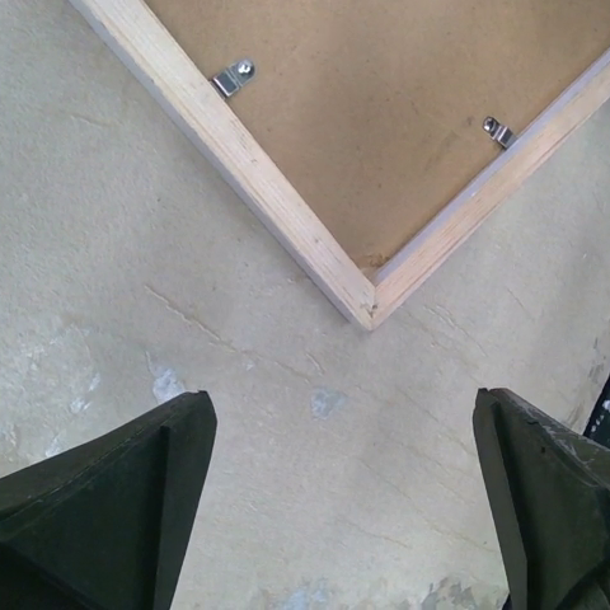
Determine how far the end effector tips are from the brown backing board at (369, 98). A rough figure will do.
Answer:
131 millimetres
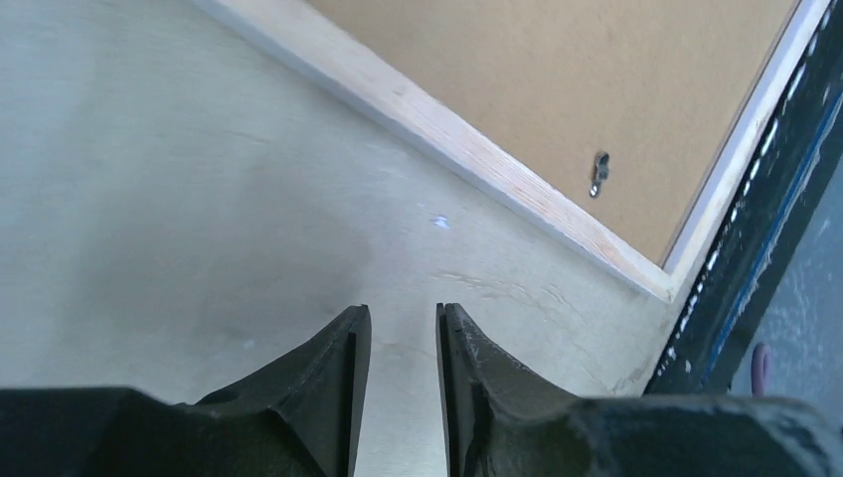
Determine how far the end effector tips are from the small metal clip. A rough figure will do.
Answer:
130 millimetres
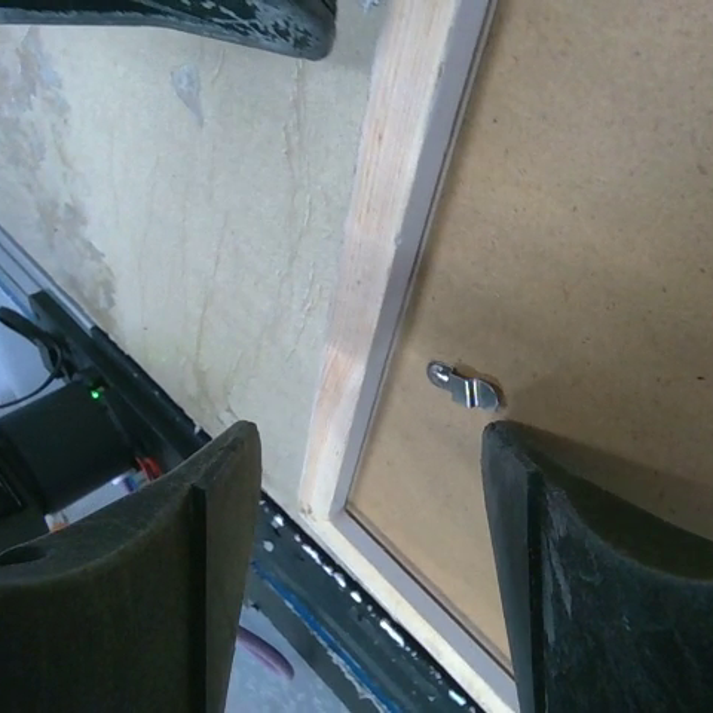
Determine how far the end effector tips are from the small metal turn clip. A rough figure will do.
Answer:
25 millimetres
